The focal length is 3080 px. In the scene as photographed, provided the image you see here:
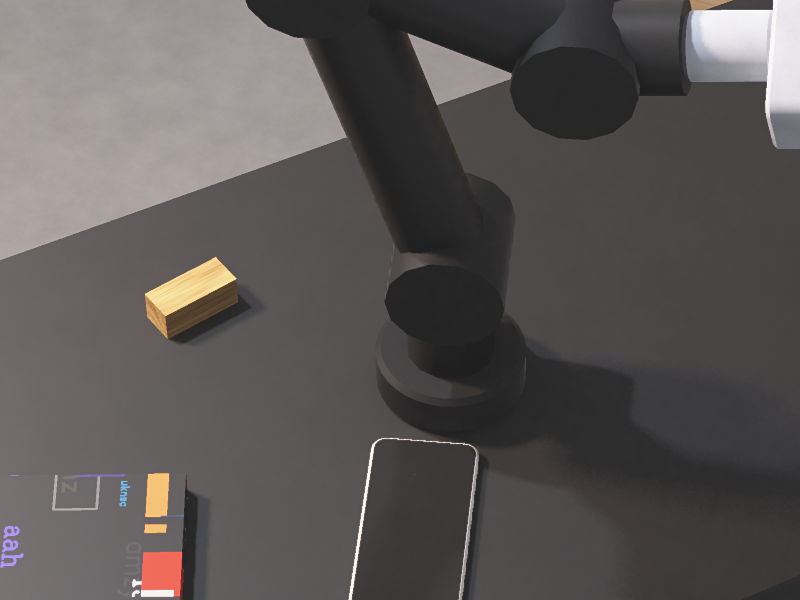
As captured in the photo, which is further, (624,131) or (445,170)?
(624,131)

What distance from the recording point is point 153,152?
3654mm

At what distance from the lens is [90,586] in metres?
2.065

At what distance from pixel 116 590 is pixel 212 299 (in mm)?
273

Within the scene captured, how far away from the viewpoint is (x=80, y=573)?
207.3cm

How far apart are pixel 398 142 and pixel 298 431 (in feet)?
0.897

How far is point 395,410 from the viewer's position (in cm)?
218.4

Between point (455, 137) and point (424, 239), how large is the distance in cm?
32.9

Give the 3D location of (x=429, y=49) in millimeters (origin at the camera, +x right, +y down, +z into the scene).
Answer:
(36, -307, 3770)

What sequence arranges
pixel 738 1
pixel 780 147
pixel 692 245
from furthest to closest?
pixel 738 1 > pixel 692 245 > pixel 780 147

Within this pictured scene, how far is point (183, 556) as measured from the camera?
2105 millimetres

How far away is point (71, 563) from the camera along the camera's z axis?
2.079m

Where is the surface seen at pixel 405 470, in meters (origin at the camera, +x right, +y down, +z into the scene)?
(0.004, 0.119, 2.145)

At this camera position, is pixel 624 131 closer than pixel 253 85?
Yes

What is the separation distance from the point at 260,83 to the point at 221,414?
1579mm

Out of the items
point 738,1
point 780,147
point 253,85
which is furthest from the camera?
point 253,85

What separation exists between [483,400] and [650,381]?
5.21 inches

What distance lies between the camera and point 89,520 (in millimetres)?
2104

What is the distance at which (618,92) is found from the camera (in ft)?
6.399

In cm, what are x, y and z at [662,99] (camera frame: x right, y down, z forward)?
(20.5, -15.7, 240.7)

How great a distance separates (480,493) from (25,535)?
315mm

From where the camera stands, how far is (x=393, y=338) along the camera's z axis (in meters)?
2.193
